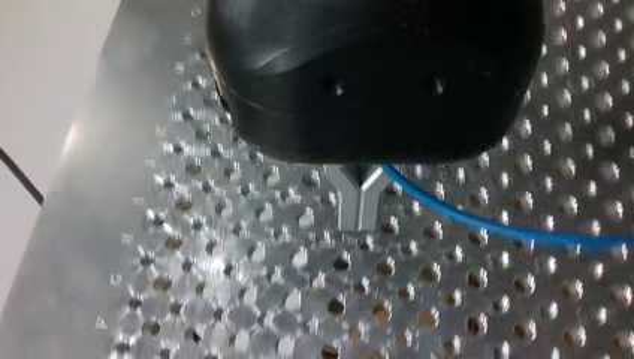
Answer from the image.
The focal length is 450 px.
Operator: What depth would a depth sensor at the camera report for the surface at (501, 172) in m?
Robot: As far as I can tell, the surface at (501, 172) is 0.221 meters from the camera.
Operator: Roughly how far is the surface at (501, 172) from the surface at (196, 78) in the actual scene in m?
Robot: The surface at (196, 78) lies at a distance from the surface at (501, 172) of about 0.168 meters.
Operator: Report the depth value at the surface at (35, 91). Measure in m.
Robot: From the lens, the surface at (35, 91) is about 0.261 meters away.
